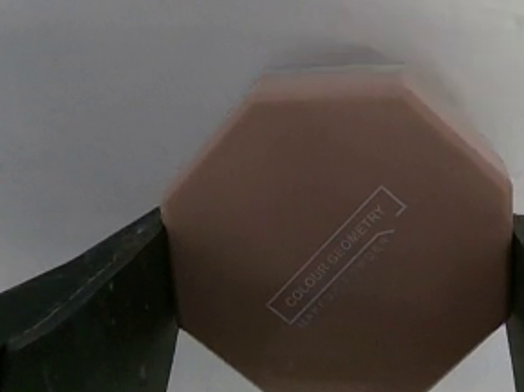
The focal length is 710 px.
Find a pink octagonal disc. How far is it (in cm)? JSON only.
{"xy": [335, 259], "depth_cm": 12.4}
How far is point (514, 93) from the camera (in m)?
0.159
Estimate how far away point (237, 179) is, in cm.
12.1
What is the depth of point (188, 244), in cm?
12.5
